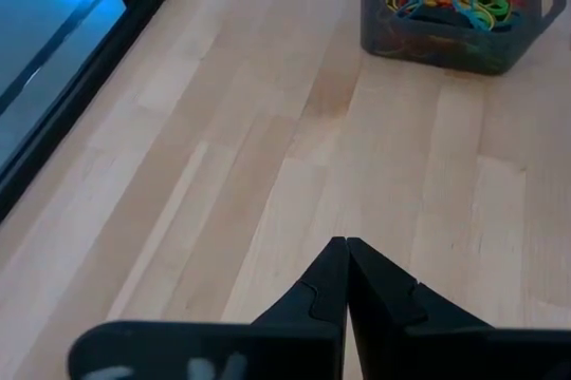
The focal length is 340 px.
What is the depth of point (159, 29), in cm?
43.9
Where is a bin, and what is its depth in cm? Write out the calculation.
Pixel: (448, 30)
Edge pixels: (361, 37), (537, 37)
Span in pixels = 537 − 361 = 176 px
Physical span ≈ 18.1 cm
Distance from the camera = focal length × physical span ÷ span in pixels = 340 × 18.1 ÷ 176 = 35.0 cm
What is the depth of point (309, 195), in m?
0.331
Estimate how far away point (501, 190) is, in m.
0.327
